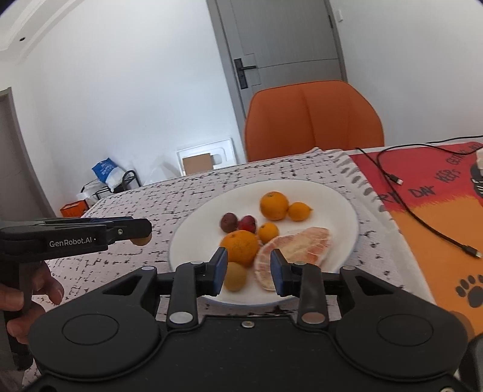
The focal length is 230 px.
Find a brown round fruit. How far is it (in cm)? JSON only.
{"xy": [235, 276], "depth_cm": 20.2}
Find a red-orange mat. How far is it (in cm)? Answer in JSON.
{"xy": [437, 211], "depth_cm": 23.1}
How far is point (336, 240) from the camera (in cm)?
21.3
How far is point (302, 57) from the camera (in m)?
1.36
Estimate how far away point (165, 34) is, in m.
1.30
